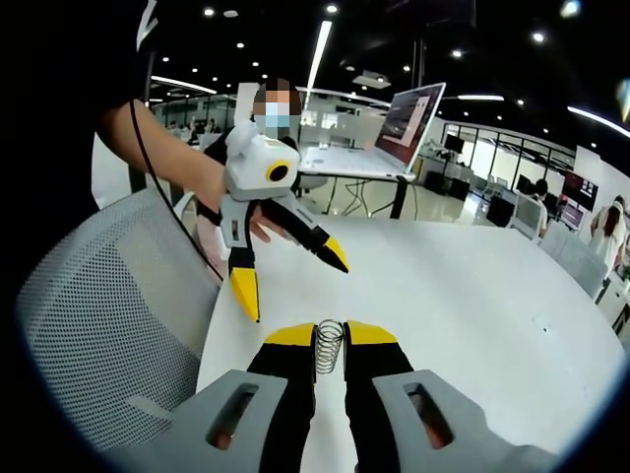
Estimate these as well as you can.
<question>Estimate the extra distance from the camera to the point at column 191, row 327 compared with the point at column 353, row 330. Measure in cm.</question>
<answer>10.5</answer>
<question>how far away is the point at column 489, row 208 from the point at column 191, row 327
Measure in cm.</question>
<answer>508.1</answer>
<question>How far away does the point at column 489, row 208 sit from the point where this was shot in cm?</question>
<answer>349.8</answer>
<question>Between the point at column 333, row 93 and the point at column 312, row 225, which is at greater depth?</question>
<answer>point at column 333, row 93</answer>
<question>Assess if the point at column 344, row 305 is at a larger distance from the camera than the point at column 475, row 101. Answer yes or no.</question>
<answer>no</answer>
